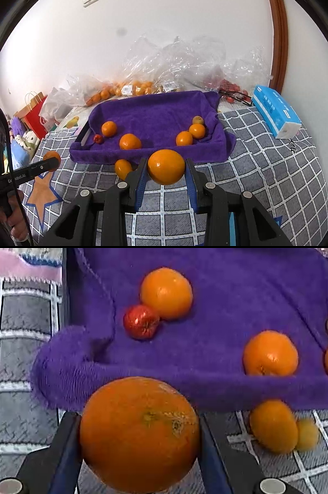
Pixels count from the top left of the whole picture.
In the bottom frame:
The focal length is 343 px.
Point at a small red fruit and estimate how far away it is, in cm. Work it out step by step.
Position in the image: (141, 321)
Endpoints: (125, 313), (155, 332)
Size in the image = √((155 − 125)² + (332 − 313)²) = 36 px
Real size ≈ 2.5 cm
Depth = focal length × real size / size in the image = 343 × 2.5 / 36 = 23.8 cm
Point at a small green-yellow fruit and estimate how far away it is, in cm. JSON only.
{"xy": [307, 434], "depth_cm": 22.3}
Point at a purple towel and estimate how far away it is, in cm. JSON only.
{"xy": [218, 282], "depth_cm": 32.5}
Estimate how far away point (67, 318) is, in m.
0.220
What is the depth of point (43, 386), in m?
0.185
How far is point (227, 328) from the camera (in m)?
0.285
